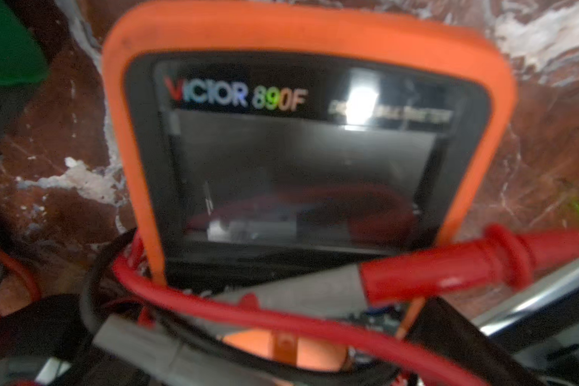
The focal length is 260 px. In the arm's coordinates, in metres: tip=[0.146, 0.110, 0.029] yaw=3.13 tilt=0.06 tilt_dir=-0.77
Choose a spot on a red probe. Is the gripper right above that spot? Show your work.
Red probe: pixel (502, 258)
Spot straight below the gripper: (298, 249)
Offset right in the image ≈ 0.043 m
Offset up in the image ≈ 0.046 m, ignoring height (the point only appears below the landing spot because of the viewpoint)
Image right, in the arm's axes = (cos(yaw), sin(yaw)) = (cos(3.13), sin(3.13)) = (-1.000, 0.012)
Image up, in the arm's axes = (-sin(yaw), cos(yaw)) = (-0.012, -1.000)
Move = offset right × image right + offset up × image up = 0.043 × (-1.000, 0.012) + 0.046 × (-0.012, -1.000) = (-0.044, -0.045) m
New position = tip + move = (0.146, 0.110) + (-0.044, -0.045) = (0.102, 0.065) m
Length of the move = √((-0.044)² + (-0.045)²) = 0.063 m
Lined up (within 0.02 m)? 0.063 ≥ 0.02, so no
